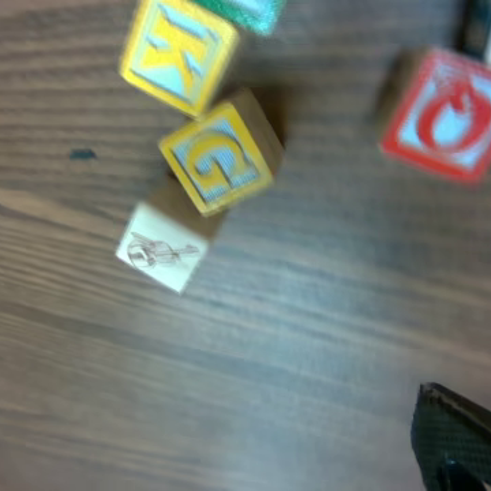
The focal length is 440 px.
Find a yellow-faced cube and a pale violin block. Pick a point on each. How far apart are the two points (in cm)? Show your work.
Yellow-faced cube: pixel (180, 47), depth ≈ 13.2 cm
Pale violin block: pixel (168, 237), depth ≈ 16.7 cm
Difference across the image ≈ 5.7 cm
Depth difference = 16.7 − 13.2 = 3.5 cm
Total distance = √(difference across the image² + depth difference²) = √(5.7² + 3.5²) = 6.7 cm
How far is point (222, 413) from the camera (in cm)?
24.8
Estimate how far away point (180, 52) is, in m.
0.133
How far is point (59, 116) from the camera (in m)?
0.188
